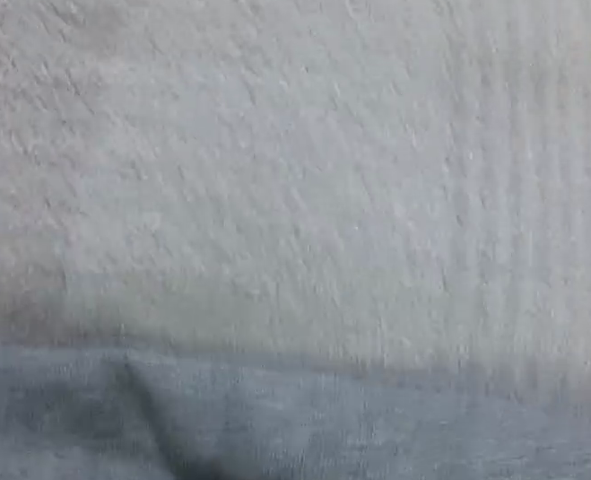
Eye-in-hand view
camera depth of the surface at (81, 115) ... 0.093m
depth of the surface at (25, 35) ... 0.090m
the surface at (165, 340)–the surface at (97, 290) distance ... 0.015m
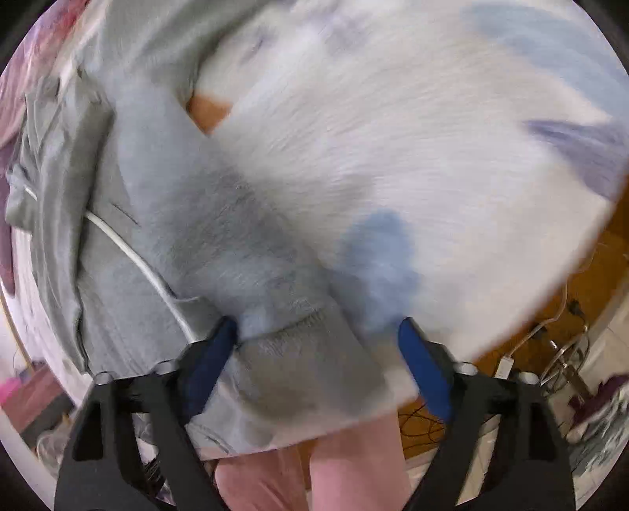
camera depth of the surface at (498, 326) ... 0.131m
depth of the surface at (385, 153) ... 0.127m
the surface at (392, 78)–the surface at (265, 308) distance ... 0.159m
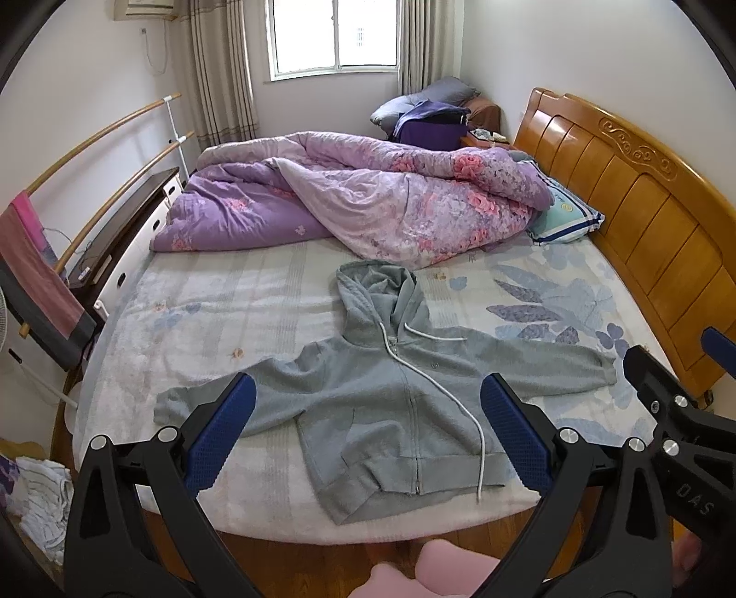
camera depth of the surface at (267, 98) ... 2.528m
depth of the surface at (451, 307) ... 0.774m
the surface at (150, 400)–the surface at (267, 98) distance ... 3.324m
